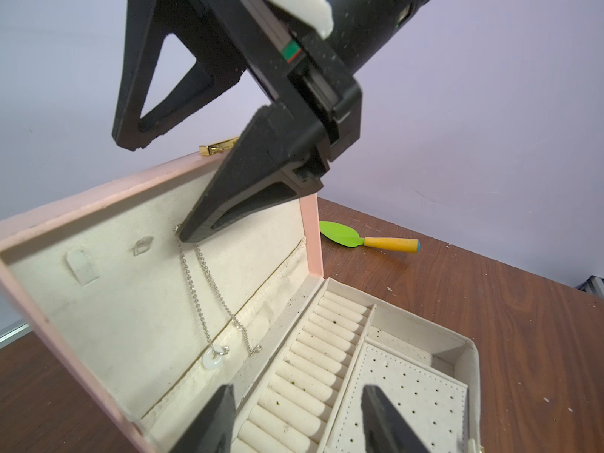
### Estimate the camera's range to pixel [492, 389].
0.312 m.

### camera to the green toy spade near [340, 235] distance pls
0.534 m.

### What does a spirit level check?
A spirit level checks whether a surface is perfectly horizontal or vertical.

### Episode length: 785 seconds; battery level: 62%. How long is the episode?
785 seconds

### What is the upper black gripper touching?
A thin chain at the lid

### Which one is farther, camera-wise: pixel [42, 120] or pixel [453, 82]?
Pixel [453, 82].

### Depth estimate for pixel [592, 214], please.
0.487 m.

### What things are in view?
An open pink and cream jewelry box, a silver chain, black gripper parts, and a green and yellow trowel-like tool on a brown wooden table.

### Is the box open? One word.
Yes

